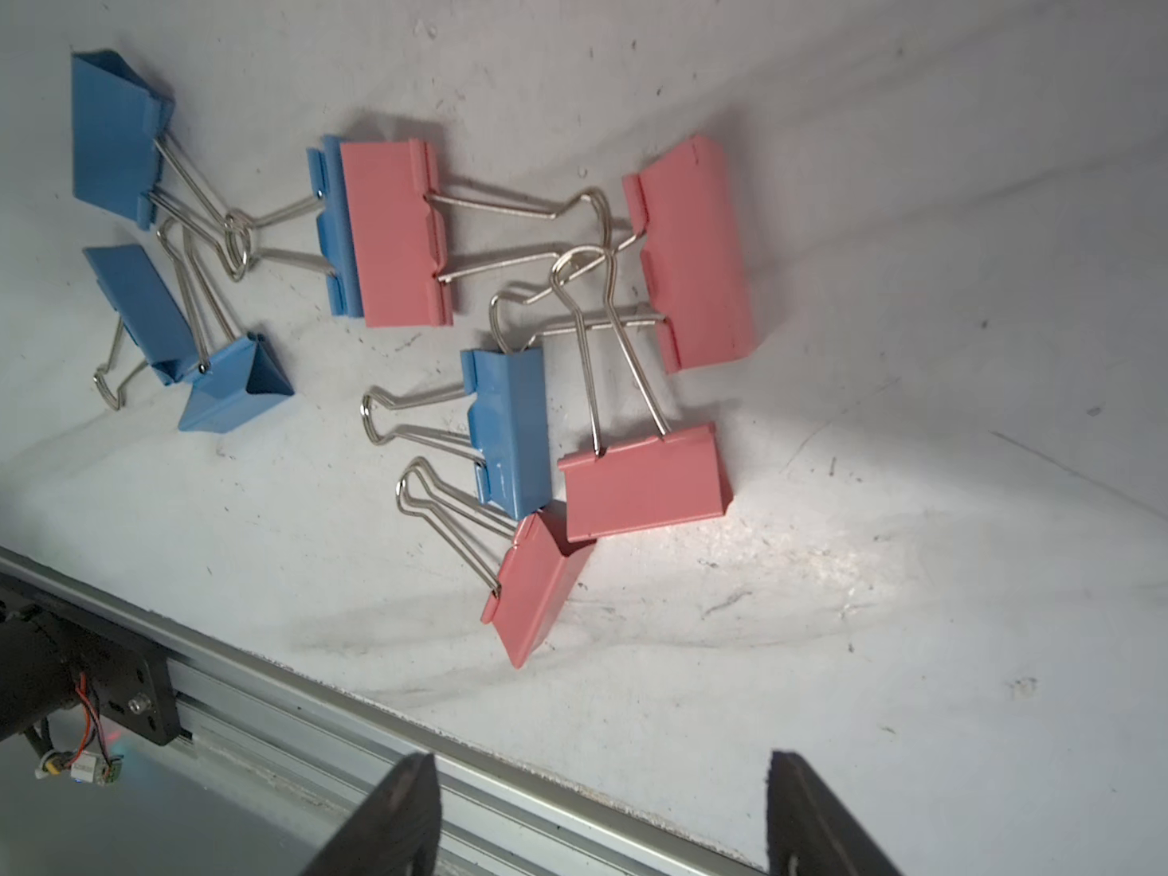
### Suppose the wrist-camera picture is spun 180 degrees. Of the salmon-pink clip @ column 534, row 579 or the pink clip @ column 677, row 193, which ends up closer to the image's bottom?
the pink clip

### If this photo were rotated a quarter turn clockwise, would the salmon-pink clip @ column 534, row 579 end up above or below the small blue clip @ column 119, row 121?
below

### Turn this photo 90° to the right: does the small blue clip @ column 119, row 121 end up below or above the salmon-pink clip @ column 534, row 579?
above

